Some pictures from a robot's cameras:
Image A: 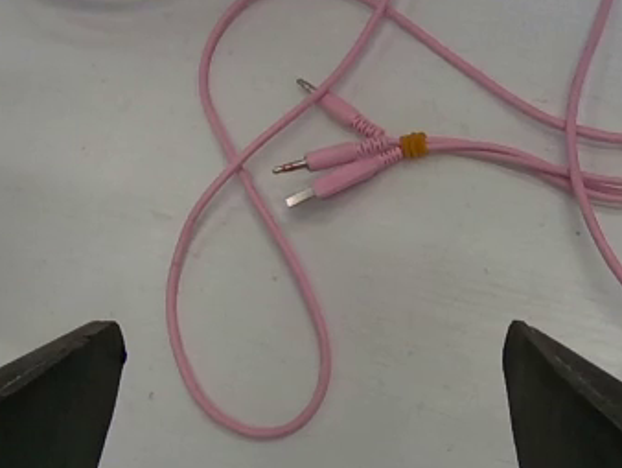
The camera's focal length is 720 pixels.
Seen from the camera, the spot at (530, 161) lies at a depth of 28.7 cm.
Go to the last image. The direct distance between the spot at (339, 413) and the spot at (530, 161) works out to 12.6 cm.
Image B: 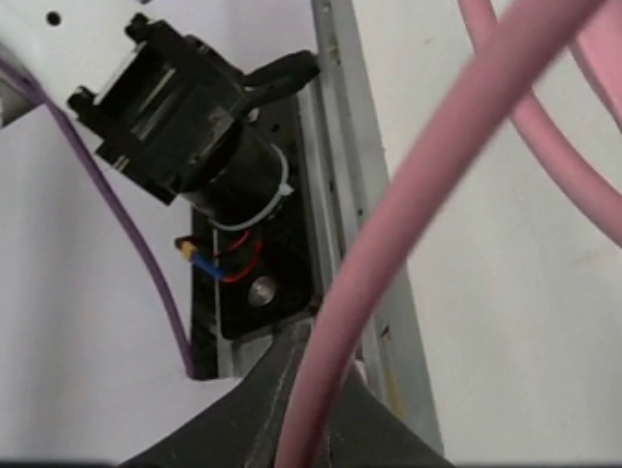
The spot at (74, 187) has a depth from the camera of 63.7 cm.
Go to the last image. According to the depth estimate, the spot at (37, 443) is 50.7 cm from the camera.
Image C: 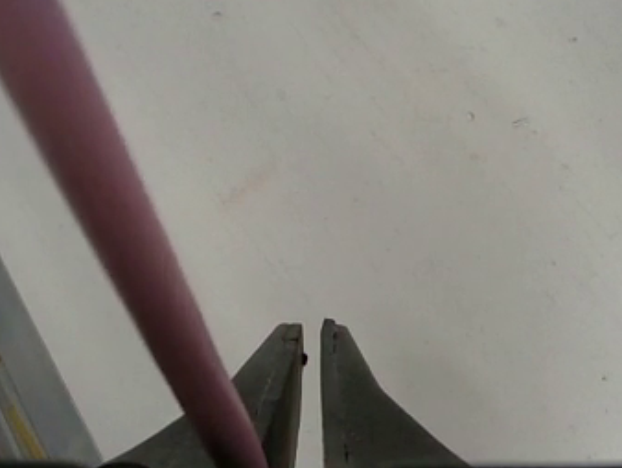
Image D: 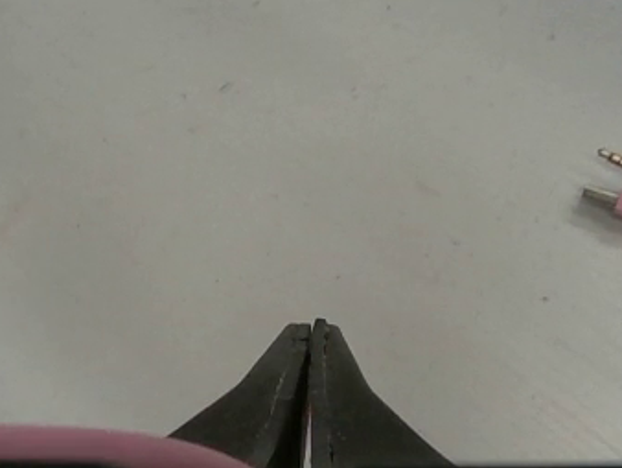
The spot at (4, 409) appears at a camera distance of 28.6 cm.
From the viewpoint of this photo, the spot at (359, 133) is 29.5 cm away.
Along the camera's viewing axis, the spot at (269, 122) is 30.8 cm out.
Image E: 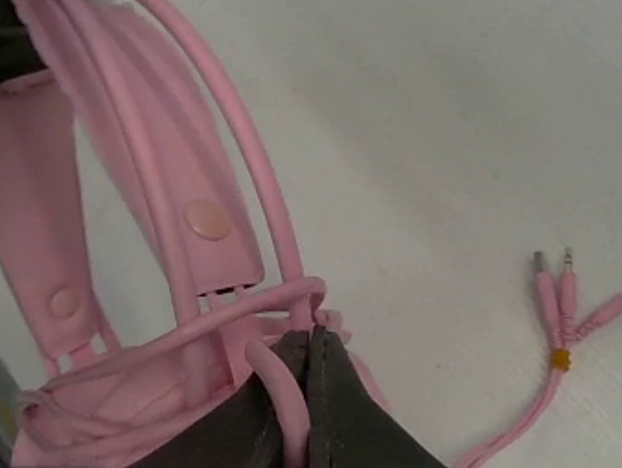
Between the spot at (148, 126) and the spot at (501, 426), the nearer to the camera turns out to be the spot at (148, 126).
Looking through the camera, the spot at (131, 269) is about 44.1 cm away.
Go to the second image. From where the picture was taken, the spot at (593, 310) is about 33.4 cm away.
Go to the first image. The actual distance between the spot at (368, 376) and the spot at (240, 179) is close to 10.4 cm.
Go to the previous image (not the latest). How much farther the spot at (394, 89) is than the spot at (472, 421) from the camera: 5.9 cm.
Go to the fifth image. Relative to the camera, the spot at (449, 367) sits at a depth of 38.4 cm.
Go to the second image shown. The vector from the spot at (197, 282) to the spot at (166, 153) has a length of 12.2 cm.
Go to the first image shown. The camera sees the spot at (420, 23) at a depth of 31.9 cm.
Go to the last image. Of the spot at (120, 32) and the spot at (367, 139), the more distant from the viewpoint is the spot at (367, 139).
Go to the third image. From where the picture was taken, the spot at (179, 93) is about 31.7 cm away.
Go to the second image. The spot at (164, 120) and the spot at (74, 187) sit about 28.5 cm from each other.
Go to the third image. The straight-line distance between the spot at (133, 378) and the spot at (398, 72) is 16.2 cm.
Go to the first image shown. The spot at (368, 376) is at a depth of 28.3 cm.
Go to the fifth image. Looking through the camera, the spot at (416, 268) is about 40.2 cm away.
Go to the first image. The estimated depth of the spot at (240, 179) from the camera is 32.2 cm.
